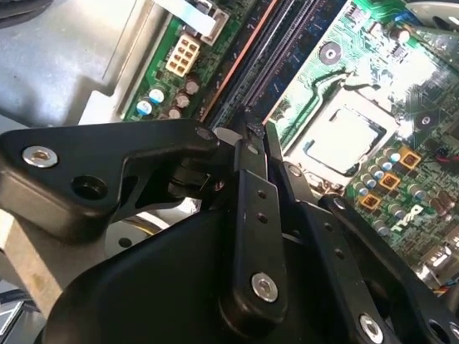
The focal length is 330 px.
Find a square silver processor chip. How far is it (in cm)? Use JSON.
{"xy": [349, 129], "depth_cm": 19.4}
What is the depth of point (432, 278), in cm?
24.5
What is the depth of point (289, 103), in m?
0.189
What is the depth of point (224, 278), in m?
0.065
